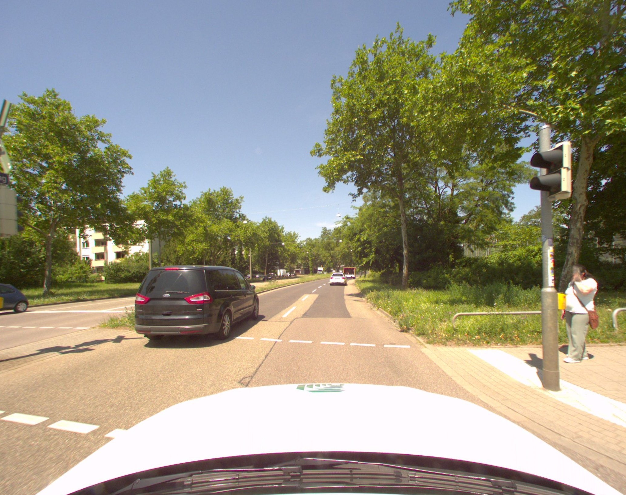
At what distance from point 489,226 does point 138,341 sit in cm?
2552

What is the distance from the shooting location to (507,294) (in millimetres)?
9557

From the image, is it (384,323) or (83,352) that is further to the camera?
(384,323)

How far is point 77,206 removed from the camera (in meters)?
22.5

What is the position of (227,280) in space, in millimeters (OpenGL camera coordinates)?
(-2102, -807, -7261)

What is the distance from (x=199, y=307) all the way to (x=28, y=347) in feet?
11.9

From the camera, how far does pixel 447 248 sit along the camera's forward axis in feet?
77.8

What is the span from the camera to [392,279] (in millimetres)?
25356

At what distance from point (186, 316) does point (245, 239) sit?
42386mm

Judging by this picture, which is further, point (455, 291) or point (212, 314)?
point (455, 291)

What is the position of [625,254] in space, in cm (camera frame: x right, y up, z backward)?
(1521, -36, -1418)

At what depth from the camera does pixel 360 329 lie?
24.0ft

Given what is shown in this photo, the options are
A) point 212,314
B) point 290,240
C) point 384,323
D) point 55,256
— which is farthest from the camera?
point 290,240

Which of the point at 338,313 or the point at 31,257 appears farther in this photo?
the point at 31,257

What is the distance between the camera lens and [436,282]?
59.3 ft

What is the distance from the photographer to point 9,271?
32.3 meters

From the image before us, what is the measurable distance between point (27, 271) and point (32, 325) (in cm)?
3369

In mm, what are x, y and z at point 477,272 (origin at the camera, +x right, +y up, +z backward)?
(9181, -1409, -16238)

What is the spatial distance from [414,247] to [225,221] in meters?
33.1

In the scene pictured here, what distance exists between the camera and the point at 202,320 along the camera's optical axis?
543cm

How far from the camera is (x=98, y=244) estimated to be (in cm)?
6246

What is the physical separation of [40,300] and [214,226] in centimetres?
2523

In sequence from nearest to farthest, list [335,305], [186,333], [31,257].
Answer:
[186,333] < [335,305] < [31,257]
